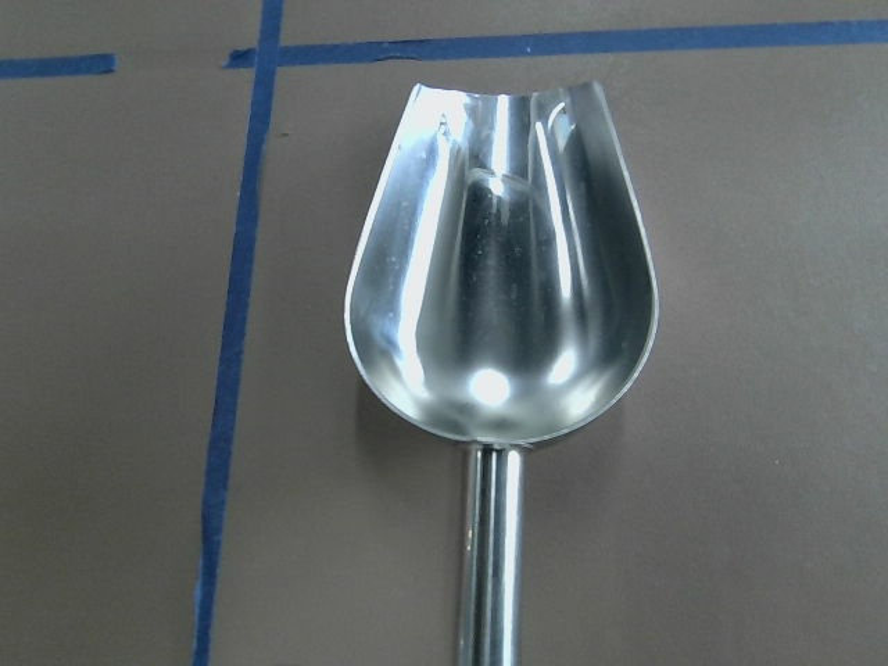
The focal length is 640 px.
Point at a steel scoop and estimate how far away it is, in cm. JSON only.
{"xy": [501, 297], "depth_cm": 23.4}
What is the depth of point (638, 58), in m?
0.260
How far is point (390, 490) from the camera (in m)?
0.238
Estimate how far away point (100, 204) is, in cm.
27.8
